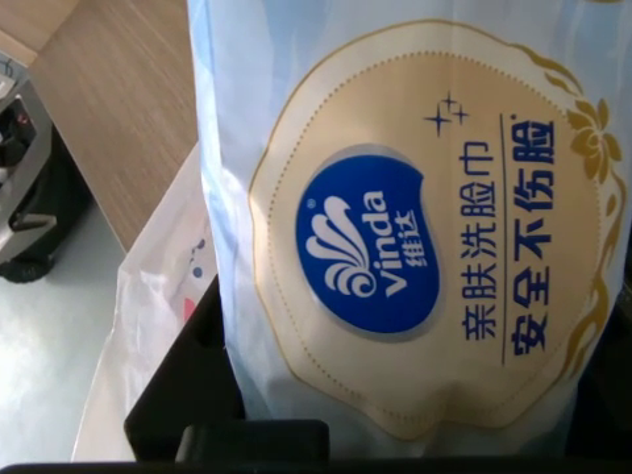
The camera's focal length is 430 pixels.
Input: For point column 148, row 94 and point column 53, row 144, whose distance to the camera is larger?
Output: point column 53, row 144
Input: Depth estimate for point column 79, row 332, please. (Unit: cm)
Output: 131 centimeters
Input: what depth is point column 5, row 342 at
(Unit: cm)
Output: 148 centimeters
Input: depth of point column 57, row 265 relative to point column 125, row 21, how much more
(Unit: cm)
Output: 101 centimeters
